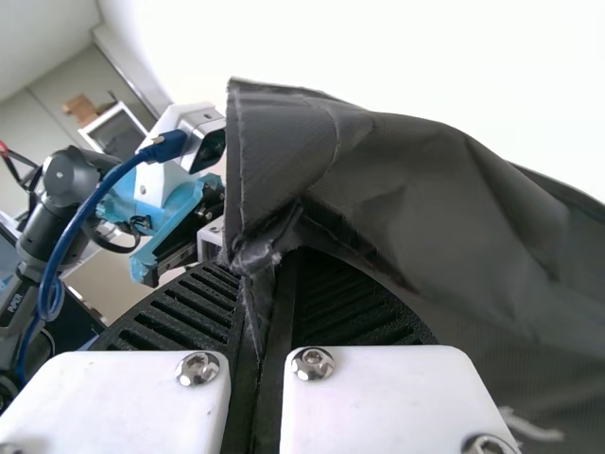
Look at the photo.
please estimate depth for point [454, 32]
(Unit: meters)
0.54 meters
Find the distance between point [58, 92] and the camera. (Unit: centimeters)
303 centimeters
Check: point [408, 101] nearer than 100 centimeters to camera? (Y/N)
Y
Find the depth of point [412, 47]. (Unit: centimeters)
62 centimeters
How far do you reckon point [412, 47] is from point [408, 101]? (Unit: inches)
4 inches
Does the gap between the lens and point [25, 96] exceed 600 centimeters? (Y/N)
N
